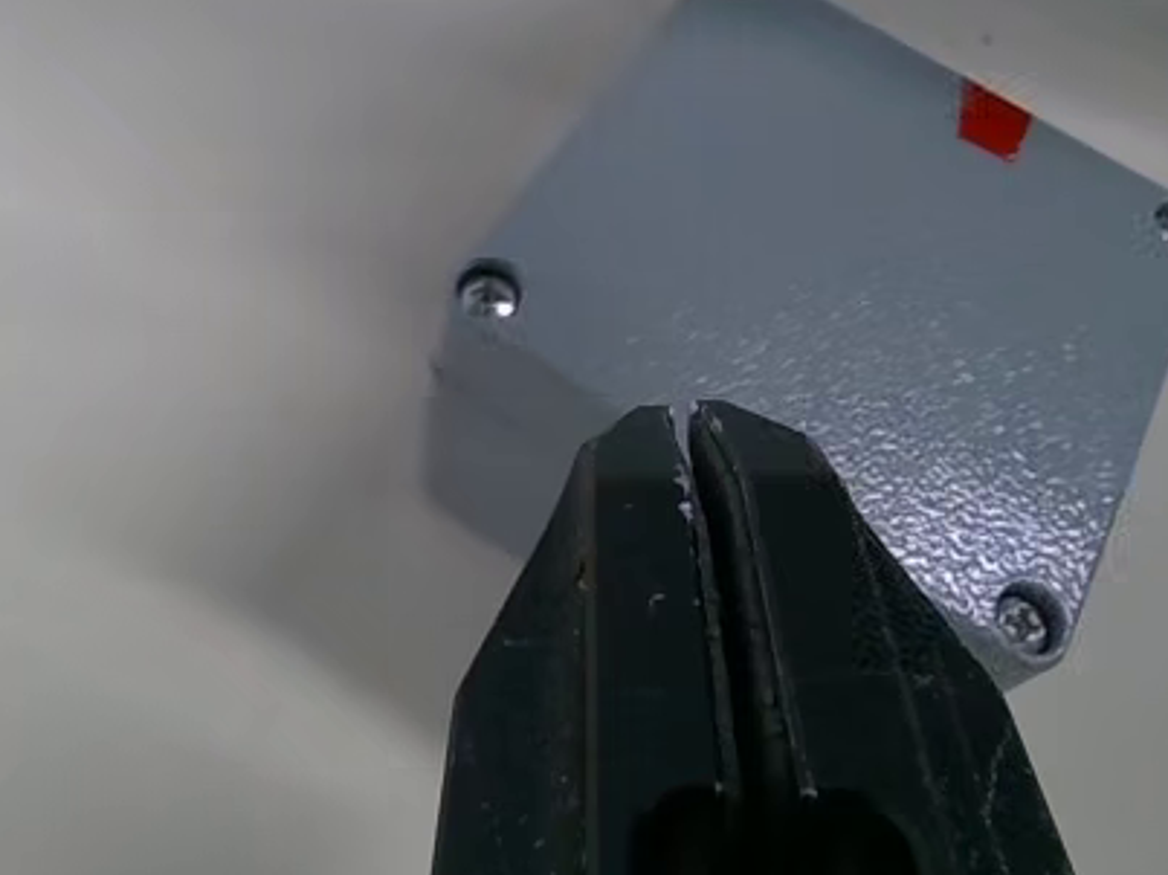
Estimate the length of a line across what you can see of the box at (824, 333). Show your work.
Actual size ≈ 7.1 cm
Edge pixels: (507, 209), (1138, 457)
Size in pixels = √((1138 - 507)² + (457 - 209)²) = 678 px
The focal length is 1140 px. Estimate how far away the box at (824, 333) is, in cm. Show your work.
Distance from the camera = focal length · actual size / size in pixels = 1140 · 7.1 / 678 = 11.9 cm
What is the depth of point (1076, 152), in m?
0.139
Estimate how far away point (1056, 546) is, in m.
0.111
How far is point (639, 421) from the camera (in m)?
0.112
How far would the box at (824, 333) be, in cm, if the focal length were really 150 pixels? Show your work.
Distance from the camera = focal length · actual size / size in pixels = 150 · 7.1 / 678 = 1.6 cm
